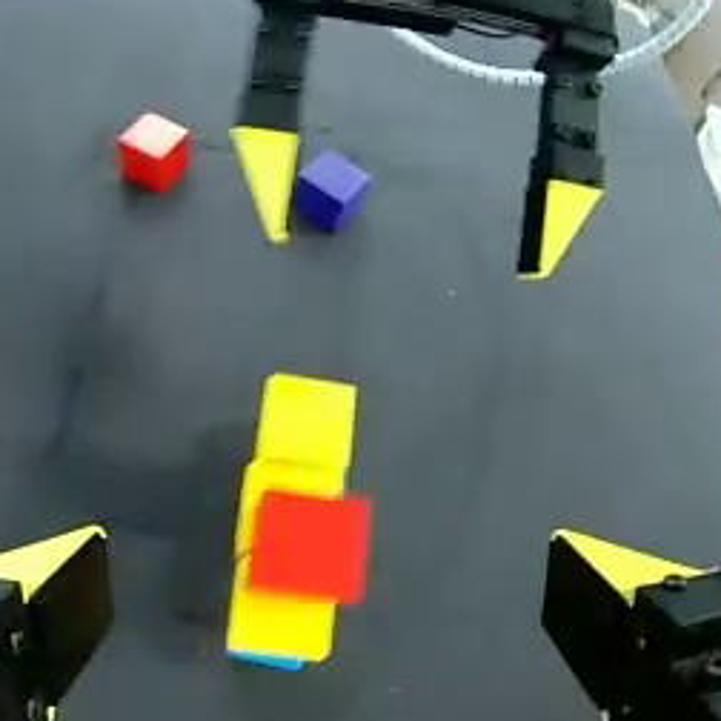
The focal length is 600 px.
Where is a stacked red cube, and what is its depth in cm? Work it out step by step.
Location: (313, 545)
Edge pixels: (251, 537), (371, 552)
Apparent span = √((371 - 251)² + (552 - 537)²) = 121 px
Physical span ≈ 3.3 cm
Depth = focal length · physical span / apparent span = 600 · 3.3 / 121 = 16.4 cm
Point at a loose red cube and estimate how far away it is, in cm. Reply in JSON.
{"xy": [155, 150], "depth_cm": 32.1}
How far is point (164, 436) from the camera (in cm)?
27.9
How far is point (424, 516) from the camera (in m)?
0.286
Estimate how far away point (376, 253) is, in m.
0.354
